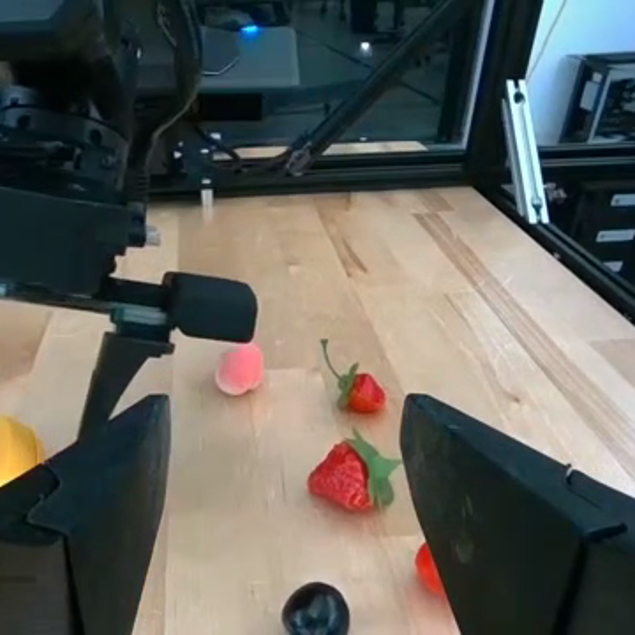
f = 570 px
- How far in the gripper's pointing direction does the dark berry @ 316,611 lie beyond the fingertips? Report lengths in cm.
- 6.8 centimeters.
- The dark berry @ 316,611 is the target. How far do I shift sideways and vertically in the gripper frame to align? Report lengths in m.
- Right by 0.019 meters / down by 0.120 meters.
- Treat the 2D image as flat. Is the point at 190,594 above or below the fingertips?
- Below.
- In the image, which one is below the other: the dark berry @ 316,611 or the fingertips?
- The dark berry @ 316,611.
